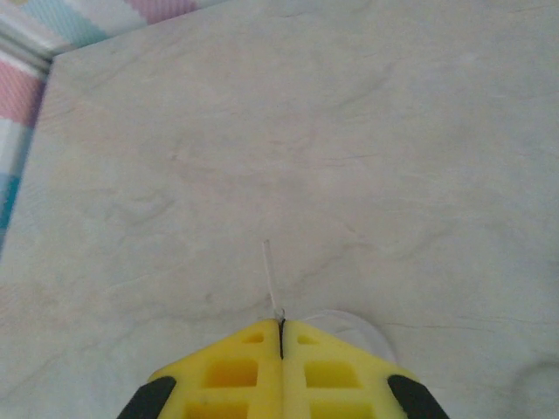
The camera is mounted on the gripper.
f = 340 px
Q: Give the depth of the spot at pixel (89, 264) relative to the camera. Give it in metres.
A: 0.400 m
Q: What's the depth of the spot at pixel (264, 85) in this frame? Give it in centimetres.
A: 33.6 cm
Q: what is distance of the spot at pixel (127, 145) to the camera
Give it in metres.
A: 0.414 m
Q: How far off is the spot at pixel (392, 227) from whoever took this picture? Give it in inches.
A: 9.9 in
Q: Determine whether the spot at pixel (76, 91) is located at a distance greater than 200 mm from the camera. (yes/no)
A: yes
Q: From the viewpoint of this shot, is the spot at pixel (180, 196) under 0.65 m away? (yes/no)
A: yes
